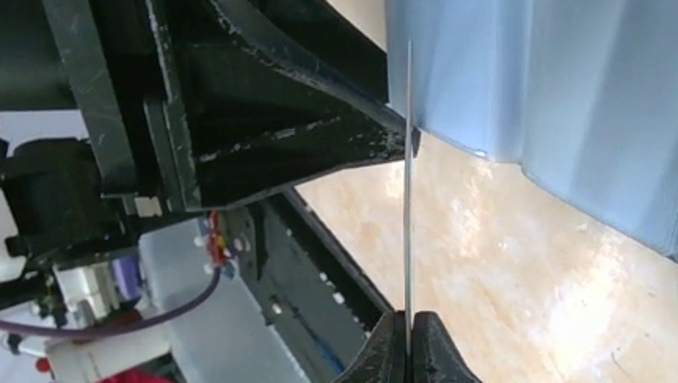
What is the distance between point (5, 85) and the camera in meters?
0.198

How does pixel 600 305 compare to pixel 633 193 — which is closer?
pixel 633 193

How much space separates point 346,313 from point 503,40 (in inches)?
9.54

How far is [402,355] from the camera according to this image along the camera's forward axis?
113 millimetres

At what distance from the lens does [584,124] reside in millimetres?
178

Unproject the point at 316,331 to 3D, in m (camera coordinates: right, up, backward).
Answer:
(-0.014, -0.094, -0.454)

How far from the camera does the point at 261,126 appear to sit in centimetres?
22.2

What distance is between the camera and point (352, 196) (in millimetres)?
351

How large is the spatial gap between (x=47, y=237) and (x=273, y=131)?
1.001ft

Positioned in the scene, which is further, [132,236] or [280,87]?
[132,236]

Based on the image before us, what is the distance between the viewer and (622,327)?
0.204m

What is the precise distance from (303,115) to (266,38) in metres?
0.034

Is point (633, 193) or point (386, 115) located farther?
point (386, 115)

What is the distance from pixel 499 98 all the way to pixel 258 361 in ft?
1.500

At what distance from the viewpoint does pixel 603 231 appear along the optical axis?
0.655ft

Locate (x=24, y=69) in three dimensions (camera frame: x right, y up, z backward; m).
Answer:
(-0.083, 0.032, -0.195)

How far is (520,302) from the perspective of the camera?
24.8 cm

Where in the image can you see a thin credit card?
(408, 211)
